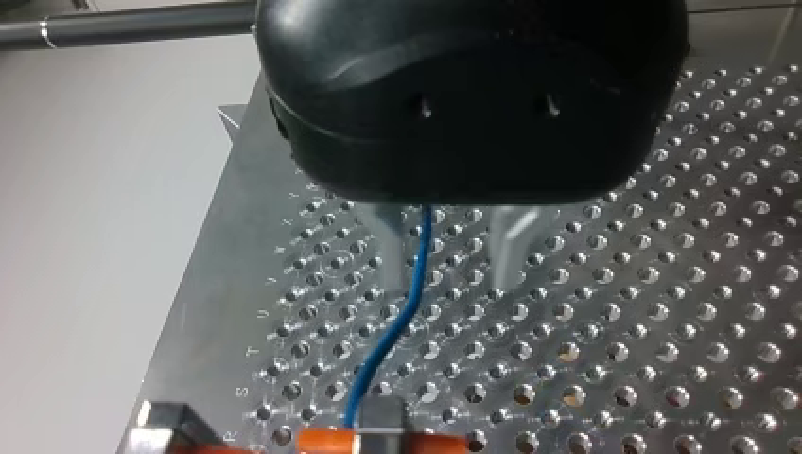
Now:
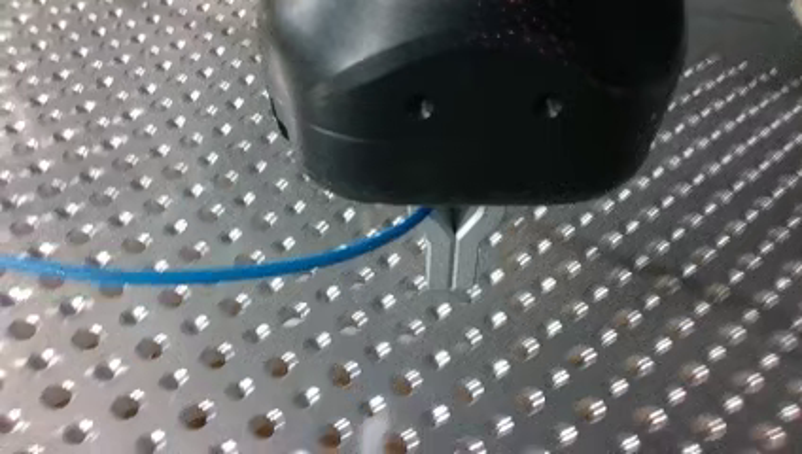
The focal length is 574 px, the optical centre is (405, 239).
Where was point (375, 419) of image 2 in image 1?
out of view
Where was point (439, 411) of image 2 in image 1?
out of view
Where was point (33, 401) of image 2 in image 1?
out of view
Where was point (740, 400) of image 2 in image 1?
out of view
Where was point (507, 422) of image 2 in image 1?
out of view
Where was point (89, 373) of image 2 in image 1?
out of view
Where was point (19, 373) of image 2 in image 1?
out of view
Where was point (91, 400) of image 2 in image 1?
out of view
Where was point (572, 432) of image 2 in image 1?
out of view
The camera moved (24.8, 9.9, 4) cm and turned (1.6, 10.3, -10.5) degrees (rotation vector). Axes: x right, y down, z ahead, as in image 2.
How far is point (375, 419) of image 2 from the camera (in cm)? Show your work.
Same point in image 1: out of view, so can't triangulate
Depth ≈ 17.7 cm
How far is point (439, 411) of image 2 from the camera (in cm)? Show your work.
Same point in image 1: out of view, so can't triangulate
Depth ≈ 18.1 cm
